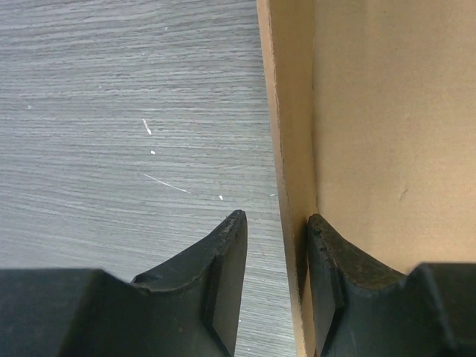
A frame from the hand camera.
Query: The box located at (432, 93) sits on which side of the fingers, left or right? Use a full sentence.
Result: To bring the tool in line with the box located at (432, 93), nudge it right.
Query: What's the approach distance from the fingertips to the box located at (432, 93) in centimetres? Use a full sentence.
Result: Counting only the direction the gripper points, the box located at (432, 93) is ahead of the jaw tips by 5.0 cm.
